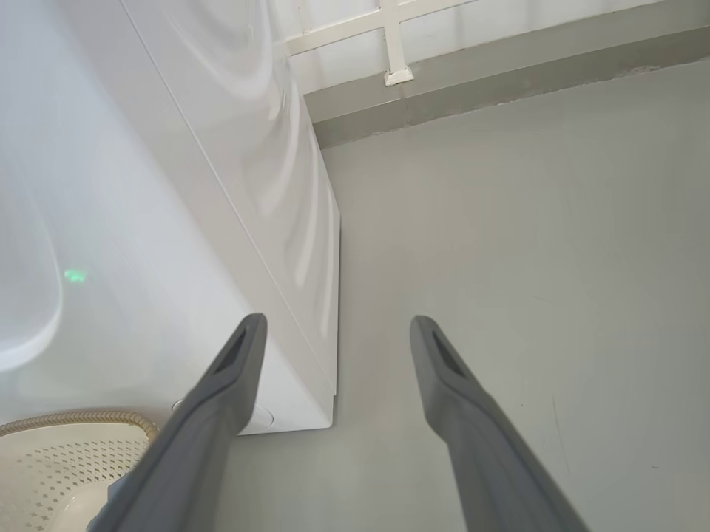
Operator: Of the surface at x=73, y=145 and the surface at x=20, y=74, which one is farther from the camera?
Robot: surface at x=73, y=145
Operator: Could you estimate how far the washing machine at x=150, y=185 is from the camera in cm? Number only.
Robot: 17.1
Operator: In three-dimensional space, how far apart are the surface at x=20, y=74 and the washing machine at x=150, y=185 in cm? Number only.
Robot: 6.6
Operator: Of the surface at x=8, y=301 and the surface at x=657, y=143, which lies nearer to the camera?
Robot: surface at x=8, y=301
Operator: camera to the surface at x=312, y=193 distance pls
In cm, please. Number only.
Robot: 46.1
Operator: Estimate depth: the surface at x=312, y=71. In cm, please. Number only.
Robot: 84.1
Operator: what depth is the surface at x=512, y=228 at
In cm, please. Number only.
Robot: 54.1
